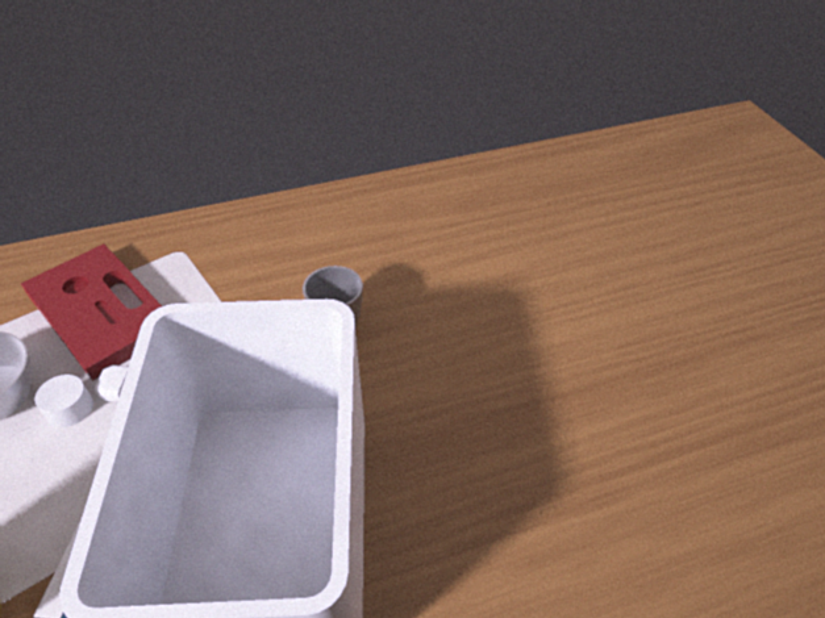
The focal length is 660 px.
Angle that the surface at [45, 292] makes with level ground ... 0 deg
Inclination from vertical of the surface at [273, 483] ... 90 deg
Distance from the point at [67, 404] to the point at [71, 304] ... 10.7 cm
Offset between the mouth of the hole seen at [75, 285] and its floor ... 0.6 cm
